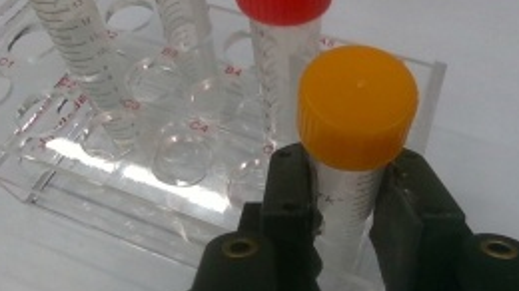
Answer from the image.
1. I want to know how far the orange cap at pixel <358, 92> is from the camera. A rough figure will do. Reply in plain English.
The orange cap at pixel <358, 92> appears at a camera distance of 6 centimeters.
